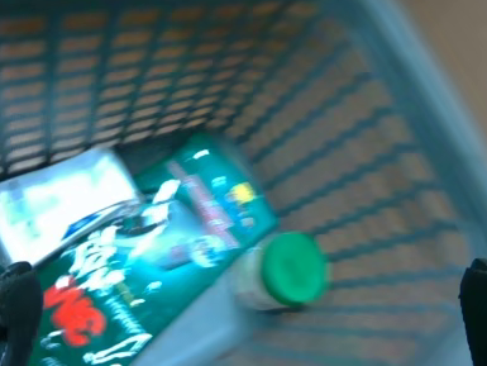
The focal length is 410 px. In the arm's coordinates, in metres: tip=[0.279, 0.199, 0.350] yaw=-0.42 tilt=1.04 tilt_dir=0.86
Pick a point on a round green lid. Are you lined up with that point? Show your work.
Round green lid: pixel (294, 260)
Spot straight below the gripper: (81, 344)
Error right in the image ≈ 0.167 m
Error up in the image ≈ 0.075 m
Image right, in the arm's axes = (cos(yaw), sin(yaw)) = (cos(-0.42), sin(-0.42)) = (0.913, -0.408)
Image up, in the arm's axes = (-sin(yaw), cos(yaw)) = (0.408, 0.913)
Move = error right × image right + error up × image up = 0.167 × (0.913, -0.408) + 0.075 × (0.408, 0.913) = (0.183, 0.000) m
New position = tip + move = (0.279, 0.199) + (0.183, 0.000) = (0.462, 0.199) m
Distance to move = √(0.183² + 0.000²) = 0.183 m
Lined up (within 0.02 m)? 0.183 ≥ 0.02, so no
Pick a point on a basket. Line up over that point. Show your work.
Basket: pixel (38, 51)
Spot straight below the gripper: (81, 344)
Error right in the image ≈ -0.079 m
Error up in the image ≈ 0.157 m
Image right, in the arm's axes = (cos(yaw), sin(yaw)) = (cos(-0.42), sin(-0.42)) = (0.913, -0.408)
Image up, in the arm's axes = (-sin(yaw), cos(yaw)) = (0.408, 0.913)
Move = error right × image right + error up × image up = -0.079 × (0.913, -0.408) + 0.157 × (0.408, 0.913) = (-0.008, 0.176) m
New position = tip + move = (0.279, 0.199) + (-0.008, 0.176) = (0.271, 0.375) m
Distance to move = √((-0.008)² + 0.176²) = 0.176 m
Lined up before moving (within 0.02 m)? 0.176 ≥ 0.02, so no
